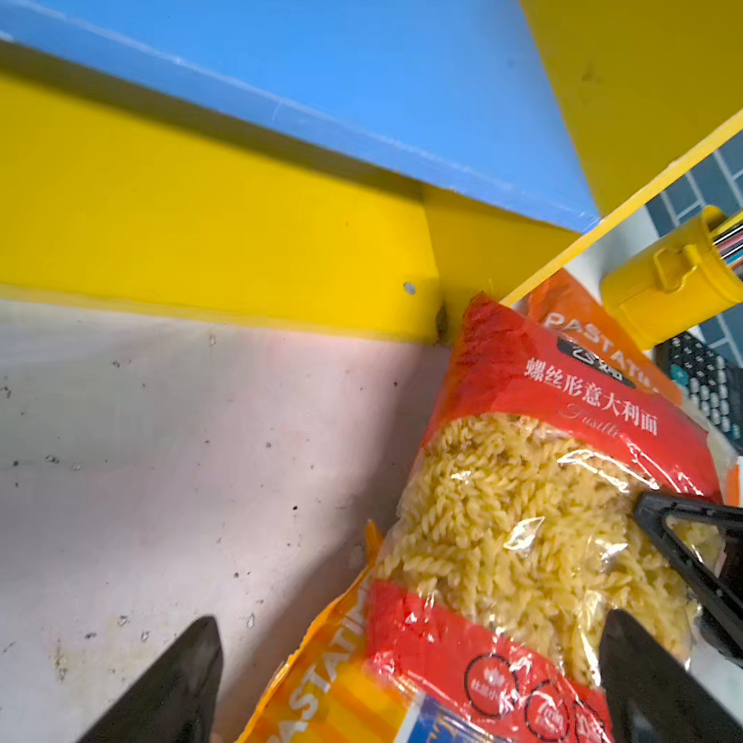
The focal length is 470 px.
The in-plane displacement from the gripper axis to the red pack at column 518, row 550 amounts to 0.052m to the right and 0.082m down.
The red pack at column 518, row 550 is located 0.136m from the end effector's fingertips.
